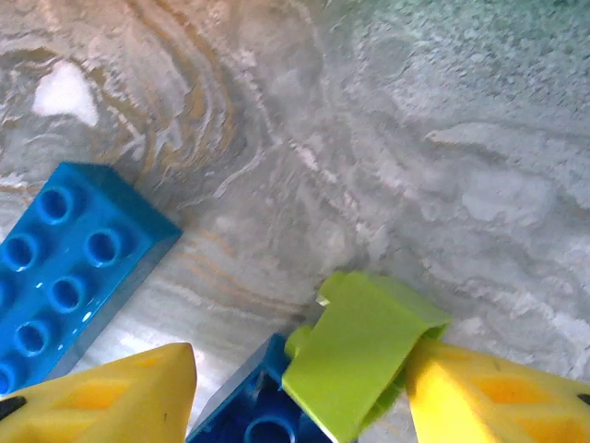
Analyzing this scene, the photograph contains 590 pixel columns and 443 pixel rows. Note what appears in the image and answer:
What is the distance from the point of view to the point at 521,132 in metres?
0.10

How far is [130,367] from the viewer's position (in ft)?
0.25

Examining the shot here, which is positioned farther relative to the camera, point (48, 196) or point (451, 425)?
point (48, 196)

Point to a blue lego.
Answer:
(249, 411)

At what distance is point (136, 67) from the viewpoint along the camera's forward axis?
107mm

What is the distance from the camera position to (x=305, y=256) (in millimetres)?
107

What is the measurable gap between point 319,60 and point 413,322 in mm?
74

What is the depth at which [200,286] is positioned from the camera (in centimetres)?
11.1

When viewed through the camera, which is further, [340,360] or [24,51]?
[24,51]

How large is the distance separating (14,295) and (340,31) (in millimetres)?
114

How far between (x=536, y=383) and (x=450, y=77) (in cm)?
7.6

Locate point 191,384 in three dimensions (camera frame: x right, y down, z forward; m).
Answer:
(-0.027, 0.042, 0.092)

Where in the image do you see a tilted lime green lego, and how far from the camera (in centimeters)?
[364, 346], 7.8 centimeters

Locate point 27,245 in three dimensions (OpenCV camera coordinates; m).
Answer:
(-0.071, 0.006, 0.094)

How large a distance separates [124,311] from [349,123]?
3.58 inches

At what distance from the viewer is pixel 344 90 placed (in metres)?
0.10

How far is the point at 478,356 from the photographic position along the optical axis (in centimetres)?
7.8

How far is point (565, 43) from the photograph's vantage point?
9.4cm

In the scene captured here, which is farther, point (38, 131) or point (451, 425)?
point (38, 131)
